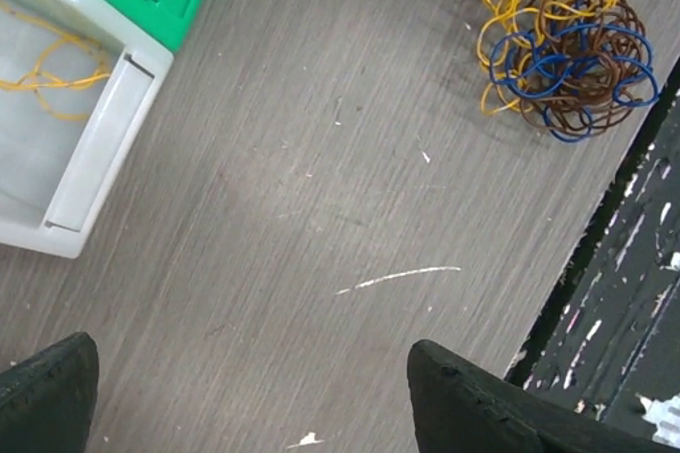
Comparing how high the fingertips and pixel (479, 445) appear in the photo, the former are higher.
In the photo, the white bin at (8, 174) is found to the left of the gripper.
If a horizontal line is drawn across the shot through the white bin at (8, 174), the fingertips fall below it.
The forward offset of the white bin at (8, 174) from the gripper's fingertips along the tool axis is 0.171 meters.
